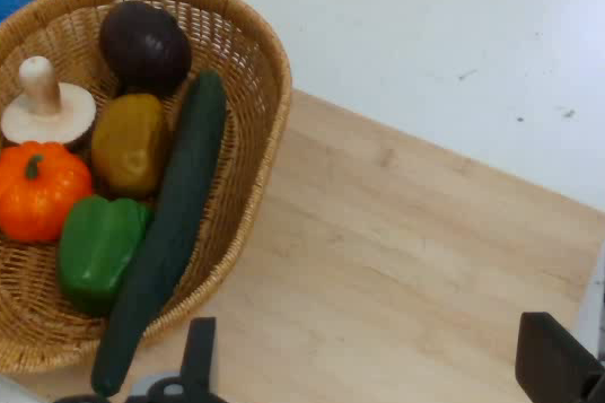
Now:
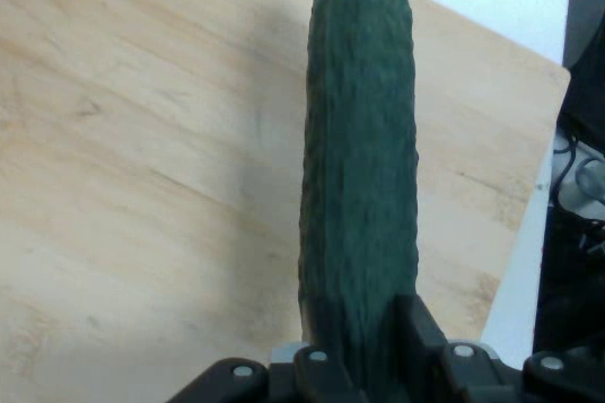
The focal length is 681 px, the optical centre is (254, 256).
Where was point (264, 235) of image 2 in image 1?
[428, 300]
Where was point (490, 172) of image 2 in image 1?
[561, 271]
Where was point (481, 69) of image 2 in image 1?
[554, 215]
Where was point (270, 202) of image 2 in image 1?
[431, 284]
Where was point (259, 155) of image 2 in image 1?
[424, 260]
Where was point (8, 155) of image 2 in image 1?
[297, 259]
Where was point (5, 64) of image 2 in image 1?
[294, 217]
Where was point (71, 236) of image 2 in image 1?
[328, 297]
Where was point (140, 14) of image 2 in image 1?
[359, 191]
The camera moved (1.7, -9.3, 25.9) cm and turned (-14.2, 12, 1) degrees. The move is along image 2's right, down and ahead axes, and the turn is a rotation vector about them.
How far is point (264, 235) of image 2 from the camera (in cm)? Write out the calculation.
In image 1: (428, 300)
Lens distortion: small
With the camera's turn undone = (428, 300) rotated by (14.2, -12, -1) degrees = (282, 129)
Shift in y = 129 - 235 = -106 px
Pixels from centre = 129 - 256 = -127 px
Depth = (focal length × move down - pixels from centre × move ahead) / shift = (681 × (-9.3) - (-127) × 25.9) / (-106) = (-6333.3 - (-3289.3)) / (-106) = -3044 / (-106) = 28.7 cm
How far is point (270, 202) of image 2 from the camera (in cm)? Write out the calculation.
In image 1: (431, 284)
Lens distortion: small
With the camera's turn undone = (431, 284) rotated by (14.2, -12, -1) degrees = (285, 113)
Shift in y = 113 - 202 = -89 px
Pixels from centre = 113 - 256 = -143 px
Depth = (focal length × move down - pixels from centre × move ahead) / shift = (681 × (-9.3) - (-143) × 25.9) / (-89) = (-6333.3 - (-3703.7)) / (-89) = -2629.6 / (-89) = 29.5 cm
